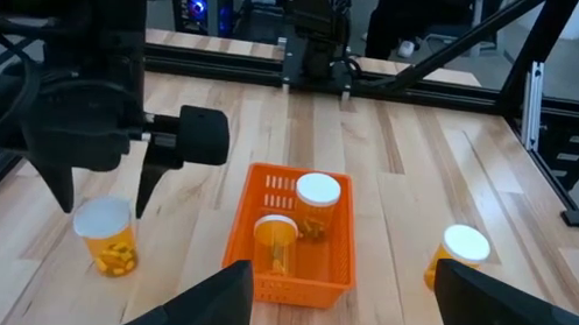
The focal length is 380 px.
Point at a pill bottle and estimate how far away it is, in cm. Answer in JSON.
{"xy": [103, 219], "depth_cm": 32.0}
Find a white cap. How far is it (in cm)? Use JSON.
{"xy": [317, 188], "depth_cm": 38.4}
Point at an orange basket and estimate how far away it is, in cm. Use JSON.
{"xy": [315, 289], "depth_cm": 32.7}
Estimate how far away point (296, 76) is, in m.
0.664
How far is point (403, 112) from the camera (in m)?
0.675
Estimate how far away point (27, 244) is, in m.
0.368
